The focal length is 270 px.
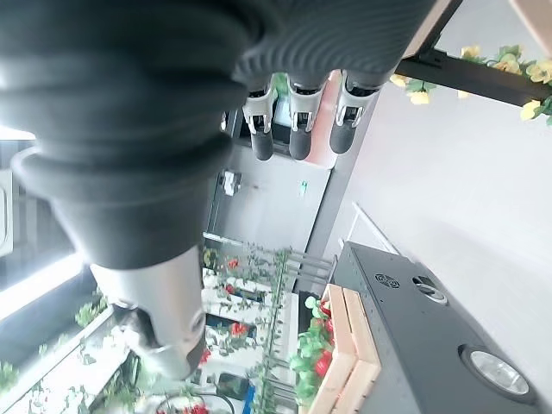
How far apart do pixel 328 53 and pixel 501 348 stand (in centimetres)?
113.9

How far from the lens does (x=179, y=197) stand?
0.214 ft

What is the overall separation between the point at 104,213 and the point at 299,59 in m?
0.068

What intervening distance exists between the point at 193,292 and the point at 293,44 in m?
0.081

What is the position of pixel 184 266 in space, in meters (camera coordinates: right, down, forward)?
(-0.024, 0.014, 0.082)

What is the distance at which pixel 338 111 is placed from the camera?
0.517 ft

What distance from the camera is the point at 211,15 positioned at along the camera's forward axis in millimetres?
51

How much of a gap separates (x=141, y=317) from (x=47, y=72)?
6.7 cm

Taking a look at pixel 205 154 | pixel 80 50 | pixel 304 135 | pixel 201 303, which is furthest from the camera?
pixel 304 135

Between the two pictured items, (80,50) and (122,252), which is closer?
(80,50)

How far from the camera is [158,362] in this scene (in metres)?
0.094

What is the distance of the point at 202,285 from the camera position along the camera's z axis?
0.099 m

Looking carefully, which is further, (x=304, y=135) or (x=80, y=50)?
(x=304, y=135)

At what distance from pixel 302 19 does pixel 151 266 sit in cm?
7.2

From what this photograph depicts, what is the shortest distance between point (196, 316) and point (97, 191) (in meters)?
0.057

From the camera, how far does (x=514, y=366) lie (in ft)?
2.650

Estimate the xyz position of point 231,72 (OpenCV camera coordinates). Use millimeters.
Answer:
(-7, -33, 62)

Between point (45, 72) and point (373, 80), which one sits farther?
point (373, 80)

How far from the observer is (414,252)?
1110mm

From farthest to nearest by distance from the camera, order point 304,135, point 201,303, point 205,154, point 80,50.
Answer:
1. point 304,135
2. point 201,303
3. point 205,154
4. point 80,50

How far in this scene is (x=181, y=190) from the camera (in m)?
0.064

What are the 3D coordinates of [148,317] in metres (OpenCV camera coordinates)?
(-0.036, 0.031, 0.085)

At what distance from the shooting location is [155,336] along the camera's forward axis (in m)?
0.089
